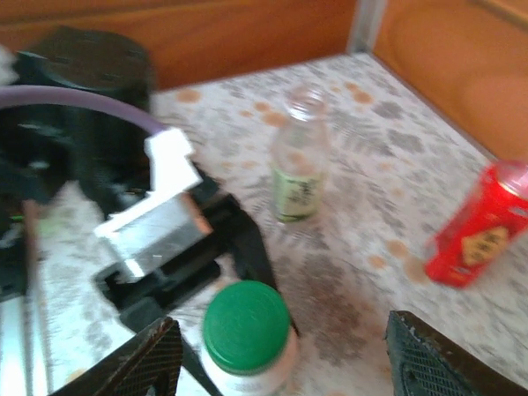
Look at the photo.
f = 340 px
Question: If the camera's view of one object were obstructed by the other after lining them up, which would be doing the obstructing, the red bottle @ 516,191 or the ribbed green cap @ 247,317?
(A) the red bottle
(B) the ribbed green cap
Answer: (B)

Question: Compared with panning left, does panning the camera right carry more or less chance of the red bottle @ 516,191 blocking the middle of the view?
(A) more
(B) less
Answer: (A)

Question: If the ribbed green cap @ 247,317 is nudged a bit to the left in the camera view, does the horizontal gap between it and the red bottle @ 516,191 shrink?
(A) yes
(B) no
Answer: (B)

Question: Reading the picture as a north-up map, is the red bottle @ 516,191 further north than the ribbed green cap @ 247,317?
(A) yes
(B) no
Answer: (A)

